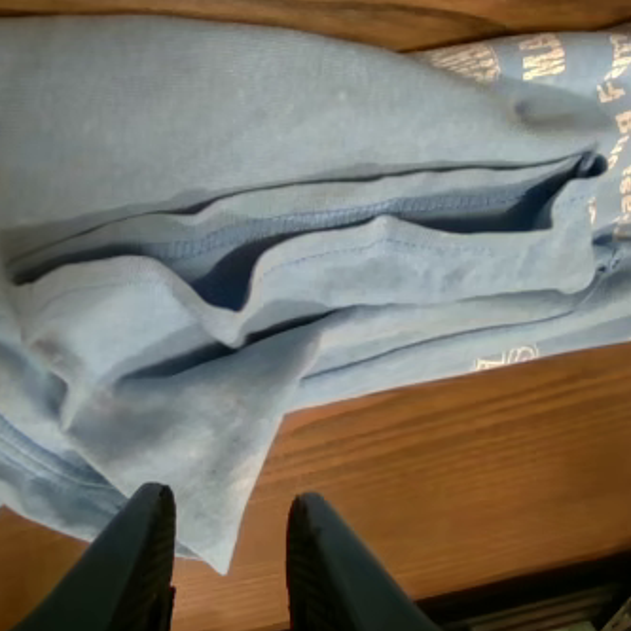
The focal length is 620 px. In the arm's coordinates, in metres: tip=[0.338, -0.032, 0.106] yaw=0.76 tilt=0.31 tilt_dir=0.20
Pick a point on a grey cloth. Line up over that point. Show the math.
Grey cloth: pixel (160, 230)
Going straight down, the gripper lands at: (142, 224)
Offset right in the picture ≈ 0.004 m
Offset up in the picture ≈ -0.003 m
Picture right, in the arm's axes = (cos(yaw), sin(yaw)) = (cos(0.76), sin(0.76)) = (0.725, 0.689)
Picture up, in the arm's axes = (-sin(yaw), cos(yaw)) = (-0.689, 0.725)
Move = offset right × picture right + offset up × picture up = 0.004 × (0.725, 0.689) + (-0.003) × (-0.689, 0.725) = (0.005, 0.001) m
Goal = tip + move = (0.338, -0.032) + (0.005, 0.001) = (0.343, -0.031) m
Length of the move = √(0.005² + 0.001²) = 0.005 m
Lined up before moving (within 0.02 m)? 0.005 < 0.02, so yes
